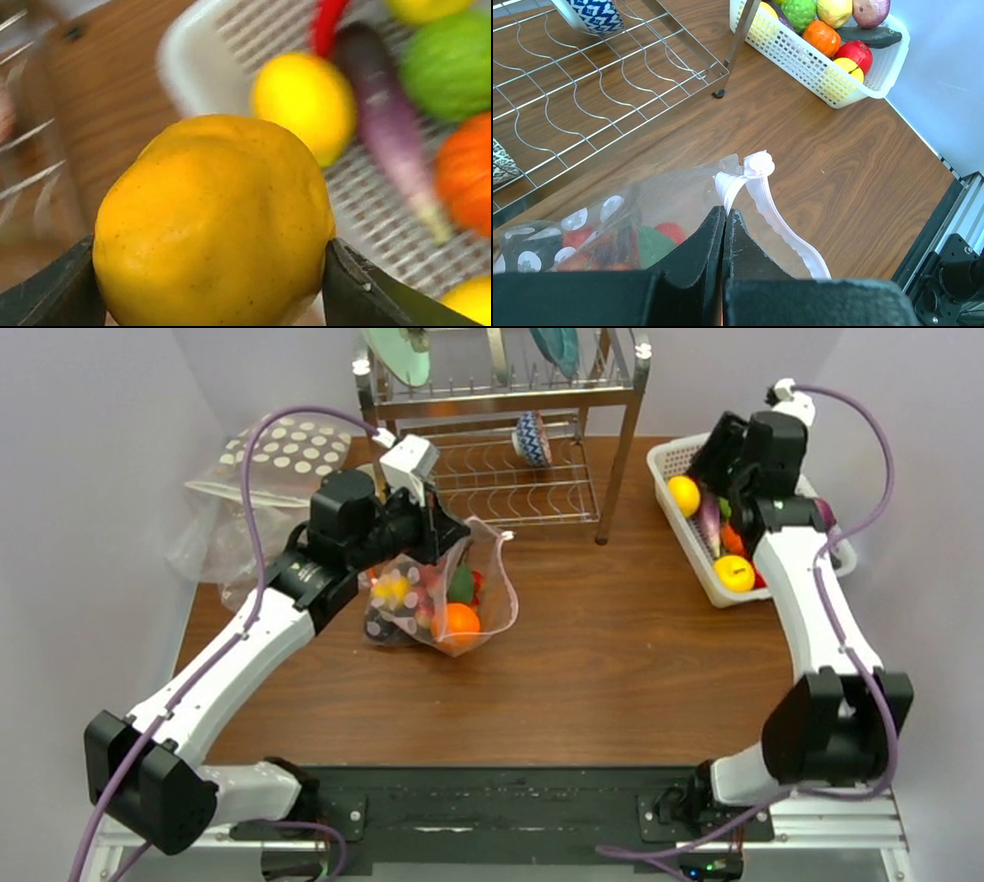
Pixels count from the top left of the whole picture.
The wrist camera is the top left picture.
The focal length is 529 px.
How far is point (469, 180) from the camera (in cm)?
31.3
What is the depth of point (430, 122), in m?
0.380
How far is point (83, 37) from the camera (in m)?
0.510
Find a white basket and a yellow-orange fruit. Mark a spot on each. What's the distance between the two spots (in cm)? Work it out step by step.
White basket: at (224, 16), depth ≈ 35.9 cm
Yellow-orange fruit: at (213, 236), depth ≈ 11.2 cm
Offset across the image ≈ 12.6 cm
Depth offset = 35.9 - 11.2 = 24.7 cm
Distance = sqrt(offset across the image^2 + depth offset^2) = sqrt(12.6^2 + 24.7^2) = 27.7 cm
